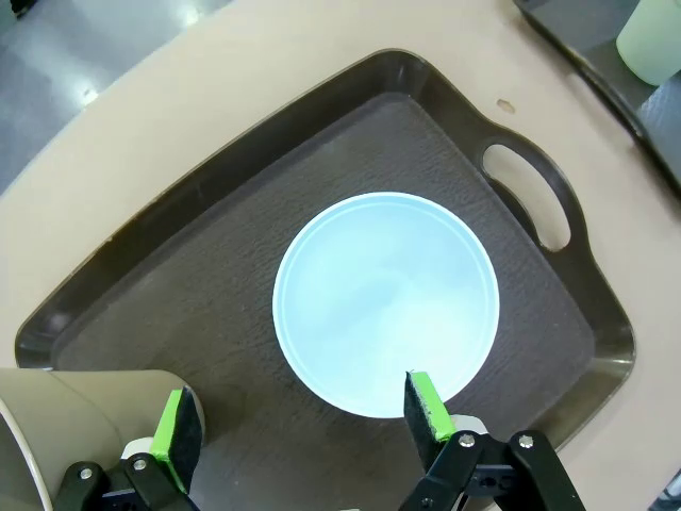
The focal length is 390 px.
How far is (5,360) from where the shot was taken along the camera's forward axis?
25.2 centimetres

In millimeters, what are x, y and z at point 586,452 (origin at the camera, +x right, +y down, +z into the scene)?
(192, 143, 221)

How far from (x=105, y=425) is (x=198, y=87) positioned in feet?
0.848

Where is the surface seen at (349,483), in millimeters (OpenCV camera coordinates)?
(11, 145, 227)

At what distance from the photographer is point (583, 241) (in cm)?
21.6

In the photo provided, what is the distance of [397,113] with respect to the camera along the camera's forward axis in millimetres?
264

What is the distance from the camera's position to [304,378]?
0.184 m

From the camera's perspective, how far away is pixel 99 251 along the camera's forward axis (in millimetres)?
235

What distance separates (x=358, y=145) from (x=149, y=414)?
0.697 feet

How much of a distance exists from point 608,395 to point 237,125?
326 millimetres

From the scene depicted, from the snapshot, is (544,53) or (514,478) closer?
(514,478)

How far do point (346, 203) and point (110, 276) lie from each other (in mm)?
182

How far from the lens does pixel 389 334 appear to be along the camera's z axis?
0.188 meters

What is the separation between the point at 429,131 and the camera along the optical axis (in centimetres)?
26.1

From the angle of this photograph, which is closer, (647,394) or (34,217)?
(647,394)

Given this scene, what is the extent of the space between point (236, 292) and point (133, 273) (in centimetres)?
8.3

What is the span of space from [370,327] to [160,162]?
0.668 ft

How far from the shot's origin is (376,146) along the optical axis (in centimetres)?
26.1

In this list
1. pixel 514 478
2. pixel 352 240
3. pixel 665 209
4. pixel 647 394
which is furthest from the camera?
pixel 665 209

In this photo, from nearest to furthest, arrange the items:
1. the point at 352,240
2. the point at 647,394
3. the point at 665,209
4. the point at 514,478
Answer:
the point at 514,478 → the point at 352,240 → the point at 647,394 → the point at 665,209

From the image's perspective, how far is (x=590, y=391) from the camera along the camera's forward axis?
0.698 feet

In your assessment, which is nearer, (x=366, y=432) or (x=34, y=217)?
(x=366, y=432)

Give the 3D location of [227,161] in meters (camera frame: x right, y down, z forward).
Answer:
(-0.070, -0.068, 0.246)
